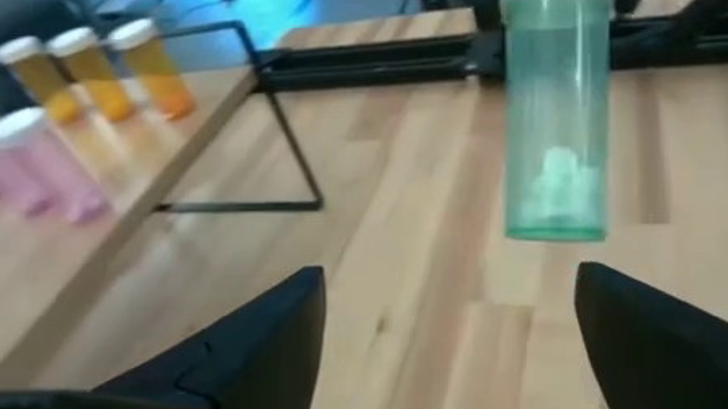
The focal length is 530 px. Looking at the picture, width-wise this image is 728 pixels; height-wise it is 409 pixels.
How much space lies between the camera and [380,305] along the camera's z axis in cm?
39.0

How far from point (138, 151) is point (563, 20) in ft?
0.988

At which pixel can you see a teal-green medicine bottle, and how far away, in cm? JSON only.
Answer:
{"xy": [557, 110], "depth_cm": 11.0}

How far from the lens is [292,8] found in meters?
3.118

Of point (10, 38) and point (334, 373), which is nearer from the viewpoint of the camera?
point (334, 373)

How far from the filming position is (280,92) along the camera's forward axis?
0.690m

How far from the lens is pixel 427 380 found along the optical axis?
335 millimetres

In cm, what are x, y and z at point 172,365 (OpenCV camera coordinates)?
(-2.3, 2.0, 6.7)

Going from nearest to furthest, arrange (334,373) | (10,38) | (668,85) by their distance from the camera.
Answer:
1. (334,373)
2. (668,85)
3. (10,38)

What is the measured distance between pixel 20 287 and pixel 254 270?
0.653ft

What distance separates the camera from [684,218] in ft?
1.195

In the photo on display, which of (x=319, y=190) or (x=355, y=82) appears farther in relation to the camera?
(x=355, y=82)

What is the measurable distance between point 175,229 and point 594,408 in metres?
0.406

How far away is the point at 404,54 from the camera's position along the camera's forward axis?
0.641 m

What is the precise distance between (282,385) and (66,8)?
387.6cm

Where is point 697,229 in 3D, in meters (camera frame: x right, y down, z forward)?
(0.234, 0.018, 0.354)

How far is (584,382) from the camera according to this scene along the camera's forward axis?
0.994ft

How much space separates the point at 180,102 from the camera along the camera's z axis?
1.200 ft
